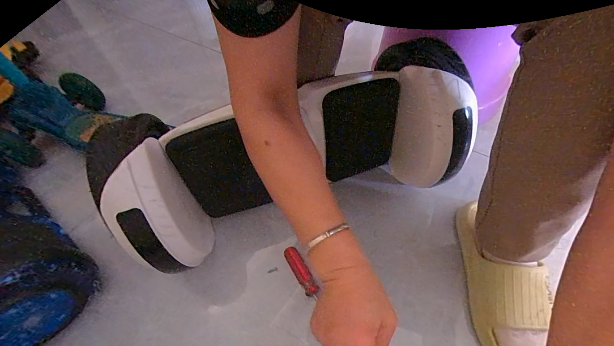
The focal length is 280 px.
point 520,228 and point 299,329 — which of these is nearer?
point 520,228

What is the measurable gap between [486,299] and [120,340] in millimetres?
539

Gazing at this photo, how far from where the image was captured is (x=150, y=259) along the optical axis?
363mm

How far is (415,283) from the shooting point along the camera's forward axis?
1.514ft

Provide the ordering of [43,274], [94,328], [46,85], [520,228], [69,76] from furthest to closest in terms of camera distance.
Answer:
[69,76] > [46,85] > [94,328] > [43,274] > [520,228]

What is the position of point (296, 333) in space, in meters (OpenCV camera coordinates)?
(-0.015, 0.238, 0.412)

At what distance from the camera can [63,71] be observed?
2.301 ft

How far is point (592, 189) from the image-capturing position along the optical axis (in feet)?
0.853

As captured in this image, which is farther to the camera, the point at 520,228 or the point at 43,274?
the point at 43,274

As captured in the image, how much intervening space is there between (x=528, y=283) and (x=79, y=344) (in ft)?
2.117

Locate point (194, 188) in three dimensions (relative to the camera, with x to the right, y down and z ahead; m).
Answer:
(-0.183, 0.024, 0.451)

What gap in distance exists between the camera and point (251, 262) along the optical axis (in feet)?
1.598

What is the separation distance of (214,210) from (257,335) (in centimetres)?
21.2

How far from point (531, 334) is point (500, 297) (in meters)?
0.050

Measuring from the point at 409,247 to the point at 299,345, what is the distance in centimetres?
24.2

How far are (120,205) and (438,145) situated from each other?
416mm

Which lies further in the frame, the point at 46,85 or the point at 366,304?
the point at 46,85

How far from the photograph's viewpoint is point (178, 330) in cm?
43.0

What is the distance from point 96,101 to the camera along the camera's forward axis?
726 mm

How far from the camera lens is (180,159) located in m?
0.408

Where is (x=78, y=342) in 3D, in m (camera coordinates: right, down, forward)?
(-0.347, 0.257, 0.422)

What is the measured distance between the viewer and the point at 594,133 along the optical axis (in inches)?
9.17

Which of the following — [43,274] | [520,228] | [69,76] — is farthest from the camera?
[69,76]
